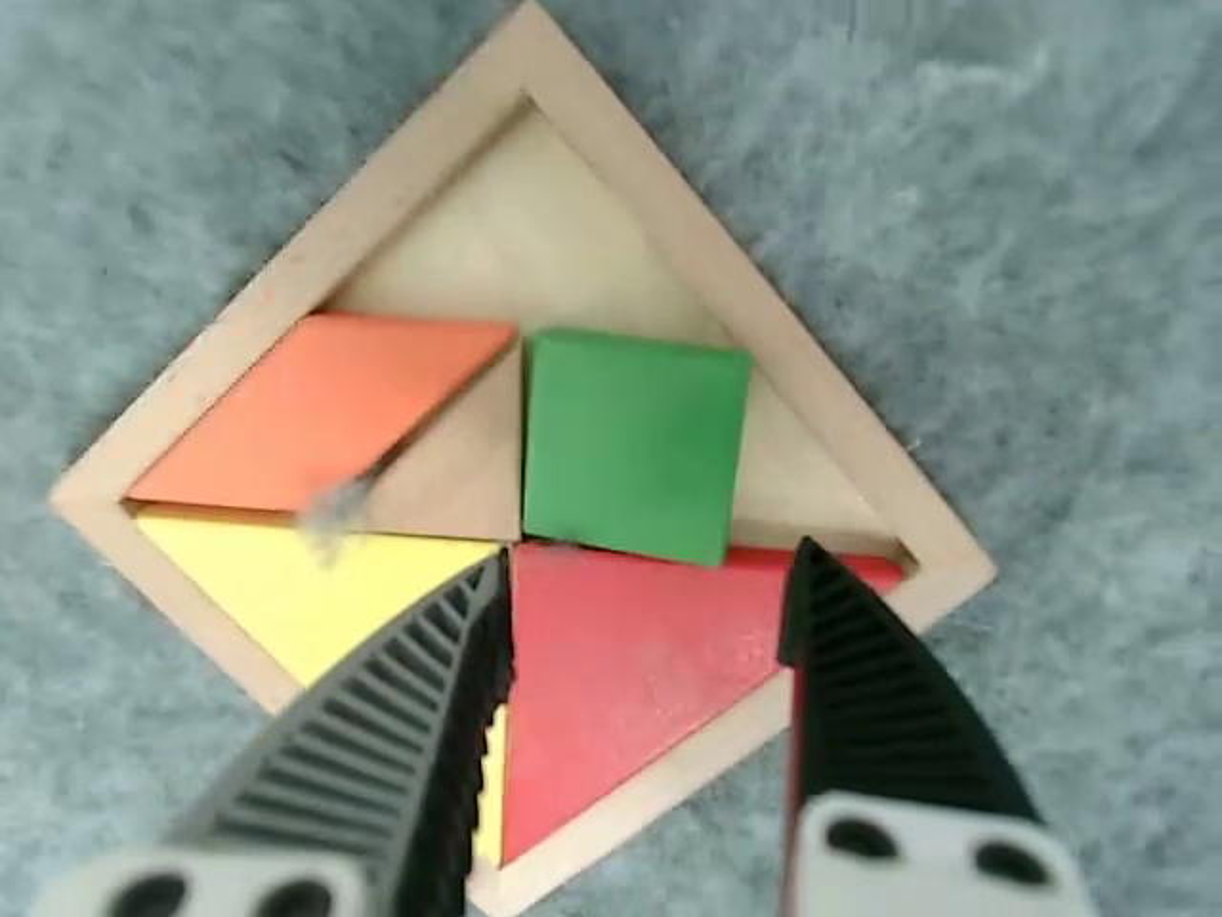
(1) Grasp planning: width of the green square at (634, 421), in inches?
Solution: around 1.4 in
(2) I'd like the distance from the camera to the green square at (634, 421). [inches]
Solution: around 5.7 in
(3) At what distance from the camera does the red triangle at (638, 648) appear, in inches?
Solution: around 6.2 in
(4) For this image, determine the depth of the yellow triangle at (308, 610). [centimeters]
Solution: around 16.1 cm
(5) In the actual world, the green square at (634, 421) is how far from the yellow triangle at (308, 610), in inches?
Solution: around 2.8 in
